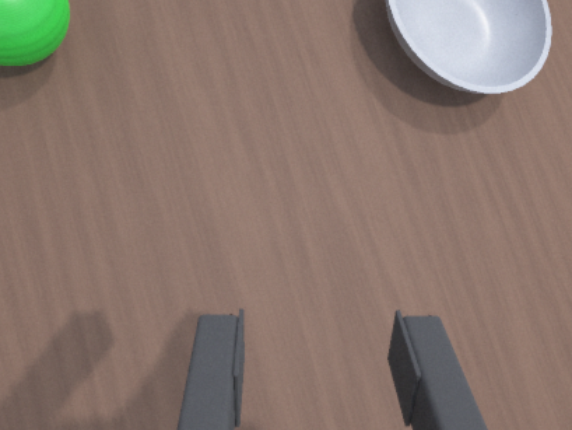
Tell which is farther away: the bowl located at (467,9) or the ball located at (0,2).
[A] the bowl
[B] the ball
A
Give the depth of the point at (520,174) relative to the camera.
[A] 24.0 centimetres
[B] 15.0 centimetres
A
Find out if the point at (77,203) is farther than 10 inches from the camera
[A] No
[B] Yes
A
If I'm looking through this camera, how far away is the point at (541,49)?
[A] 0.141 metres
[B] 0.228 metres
B
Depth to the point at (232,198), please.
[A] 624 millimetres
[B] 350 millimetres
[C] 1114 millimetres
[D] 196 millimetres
D
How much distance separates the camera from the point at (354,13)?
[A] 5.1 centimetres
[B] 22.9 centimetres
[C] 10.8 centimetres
B
